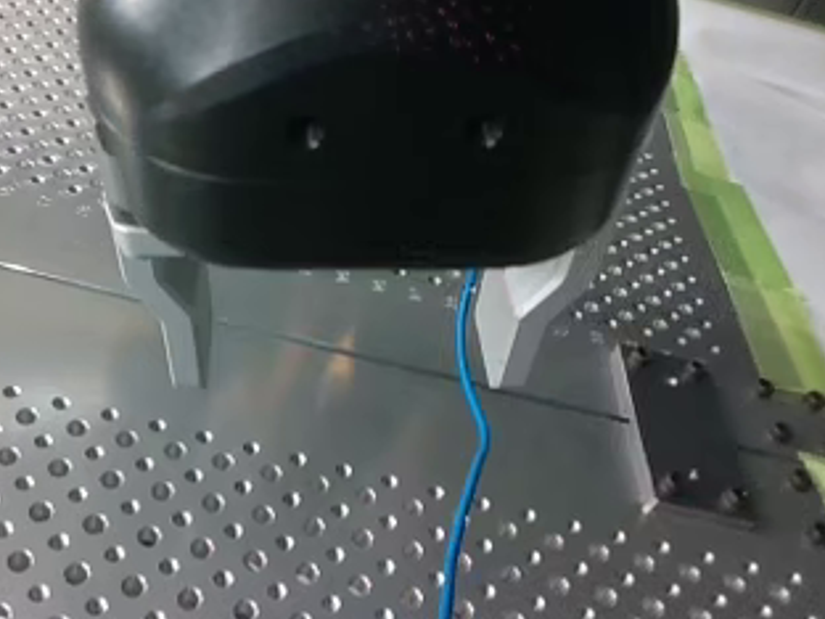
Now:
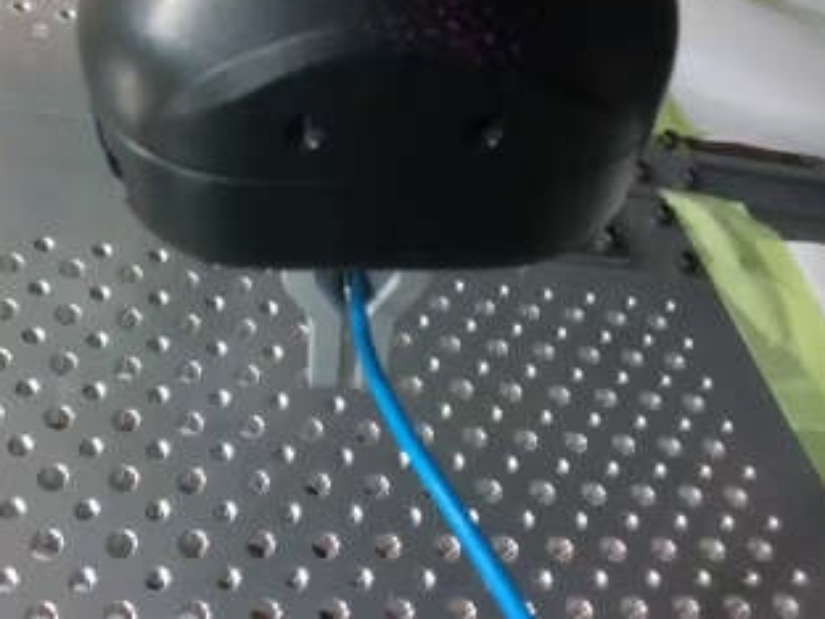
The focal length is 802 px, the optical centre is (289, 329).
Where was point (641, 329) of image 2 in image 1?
[761, 599]
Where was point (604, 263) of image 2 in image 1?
[729, 523]
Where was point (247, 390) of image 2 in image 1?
[357, 600]
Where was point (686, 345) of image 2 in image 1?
out of view
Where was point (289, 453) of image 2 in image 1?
out of view
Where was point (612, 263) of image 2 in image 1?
[737, 524]
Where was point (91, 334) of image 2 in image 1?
[230, 525]
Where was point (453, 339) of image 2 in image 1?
[562, 581]
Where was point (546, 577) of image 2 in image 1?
out of view
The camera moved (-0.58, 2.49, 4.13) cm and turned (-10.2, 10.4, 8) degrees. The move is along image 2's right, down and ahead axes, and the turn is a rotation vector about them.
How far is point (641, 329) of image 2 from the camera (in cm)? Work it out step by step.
In image 1: (761, 599)
Lens distortion: small
Corrected for the turn = (761, 599) rotated by (10.2, -10.4, -8) degrees = (589, 382)
Shift in y = 382 - 329 = 53 px
Pixels from centre = 382 - 329 = 53 px
Depth = (focal length * move down - pixels from centre * move ahead) / shift = (802 * 2.49 - 53 * 4.13) / 53 = (1996.98 - 218.89) / 53 = 1778.09 / 53 = 33.5 cm
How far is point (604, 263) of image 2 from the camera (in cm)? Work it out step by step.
In image 1: (729, 523)
Lens distortion: small
Corrected for the turn = (729, 523) rotated by (10.2, -10.4, -8) degrees = (559, 321)
Shift in y = 321 - 263 = 58 px
Pixels from centre = 321 - 329 = -8 px
Depth = (focal length * move down - pixels from centre * move ahead) / shift = (802 * 2.49 - (-8) * 4.13) / 58 = (1996.98 - (-33.04)) / 58 = 2030.02 / 58 = 35.0 cm
